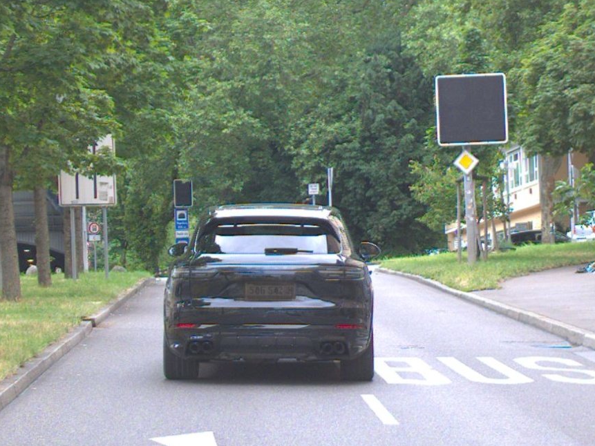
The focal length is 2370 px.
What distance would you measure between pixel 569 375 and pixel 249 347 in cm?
435

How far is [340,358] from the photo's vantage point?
2115cm

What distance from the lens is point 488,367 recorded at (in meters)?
25.1

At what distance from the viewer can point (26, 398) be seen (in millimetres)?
19237

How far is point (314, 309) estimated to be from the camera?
21127mm

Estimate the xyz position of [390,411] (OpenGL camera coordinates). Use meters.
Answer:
(0.75, -1.52, -19.23)

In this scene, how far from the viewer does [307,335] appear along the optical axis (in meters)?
21.0

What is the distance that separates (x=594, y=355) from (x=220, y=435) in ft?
36.9

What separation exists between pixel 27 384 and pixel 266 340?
214cm

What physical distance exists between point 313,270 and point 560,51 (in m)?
33.8

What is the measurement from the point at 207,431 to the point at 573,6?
43158mm

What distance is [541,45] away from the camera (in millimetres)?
63429

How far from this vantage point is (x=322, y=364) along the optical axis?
21.4 metres

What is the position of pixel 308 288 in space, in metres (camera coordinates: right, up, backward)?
(0.09, -0.58, -20.94)

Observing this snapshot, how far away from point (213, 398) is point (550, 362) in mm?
6462

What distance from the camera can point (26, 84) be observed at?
32.0 meters

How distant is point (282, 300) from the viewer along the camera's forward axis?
21095 millimetres

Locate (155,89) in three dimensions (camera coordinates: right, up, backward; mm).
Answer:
(-2840, 2665, -47426)
